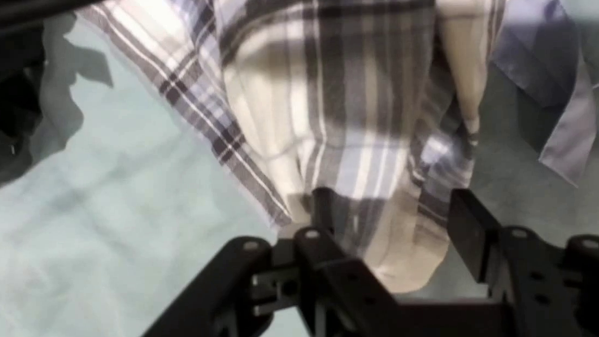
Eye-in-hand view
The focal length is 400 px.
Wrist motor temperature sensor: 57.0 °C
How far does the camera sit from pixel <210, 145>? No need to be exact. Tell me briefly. In camera coordinates, pixel <210, 145> has a depth of 249 mm.
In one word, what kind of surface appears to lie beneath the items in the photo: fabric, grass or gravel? Fabric
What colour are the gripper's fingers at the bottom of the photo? Black
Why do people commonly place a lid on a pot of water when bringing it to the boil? A lid traps heat, so the water comes to the boil more quickly.
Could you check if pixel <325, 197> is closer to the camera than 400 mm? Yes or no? Yes
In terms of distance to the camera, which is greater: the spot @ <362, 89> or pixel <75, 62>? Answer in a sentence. Depth comparison of the spot @ <362, 89> and pixel <75, 62>: the farther is pixel <75, 62>.
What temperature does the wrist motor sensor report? The wrist motor sensor reports a temperature of 57.0 °C.
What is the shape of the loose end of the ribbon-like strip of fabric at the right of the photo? The loose end of the strip tapers to a point.
